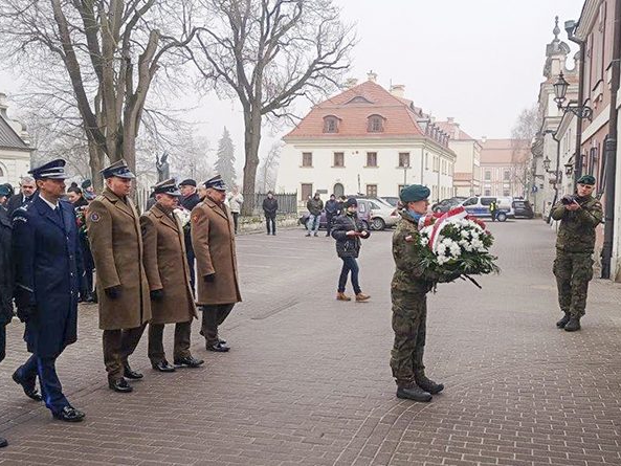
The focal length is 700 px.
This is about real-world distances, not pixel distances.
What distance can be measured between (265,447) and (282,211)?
118 ft

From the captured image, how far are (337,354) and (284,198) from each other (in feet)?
112

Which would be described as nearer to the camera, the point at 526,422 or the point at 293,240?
the point at 526,422

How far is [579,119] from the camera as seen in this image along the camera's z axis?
20.9m

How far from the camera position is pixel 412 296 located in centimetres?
612

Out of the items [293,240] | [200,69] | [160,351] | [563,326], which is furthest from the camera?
[200,69]

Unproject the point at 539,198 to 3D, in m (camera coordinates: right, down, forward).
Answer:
(18.64, -2.81, 56.04)

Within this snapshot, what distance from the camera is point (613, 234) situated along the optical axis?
14297 mm

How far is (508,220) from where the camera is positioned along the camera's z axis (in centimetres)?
4917

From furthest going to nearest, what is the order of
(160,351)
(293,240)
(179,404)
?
(293,240)
(160,351)
(179,404)

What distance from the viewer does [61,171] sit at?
18.8ft

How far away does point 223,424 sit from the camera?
553cm

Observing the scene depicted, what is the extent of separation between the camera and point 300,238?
1103 inches

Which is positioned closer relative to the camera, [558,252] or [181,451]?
[181,451]

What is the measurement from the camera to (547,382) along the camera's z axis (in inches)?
266

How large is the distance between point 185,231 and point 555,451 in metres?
7.51

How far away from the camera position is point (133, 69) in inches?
930

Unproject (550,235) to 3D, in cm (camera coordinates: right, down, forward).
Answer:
(1088, 9, 3127)

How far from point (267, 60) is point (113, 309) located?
97.2ft

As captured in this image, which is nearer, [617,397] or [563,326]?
[617,397]

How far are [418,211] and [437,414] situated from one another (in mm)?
1756

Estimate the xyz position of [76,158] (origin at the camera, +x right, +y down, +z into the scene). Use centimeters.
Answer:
(-1778, -567, 5358)

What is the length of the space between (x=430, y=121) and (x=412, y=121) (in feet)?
28.1
